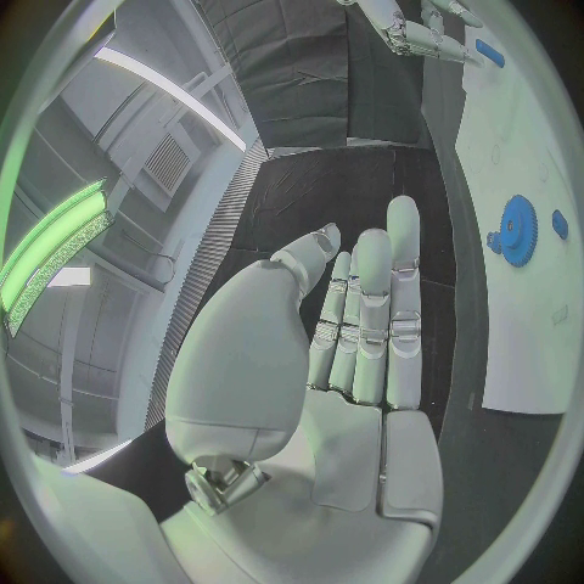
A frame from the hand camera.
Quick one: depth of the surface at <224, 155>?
1.90 metres

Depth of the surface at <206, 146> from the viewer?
1.97 metres

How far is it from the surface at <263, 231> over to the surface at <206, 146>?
2.09 metres

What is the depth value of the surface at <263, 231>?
1.08 metres

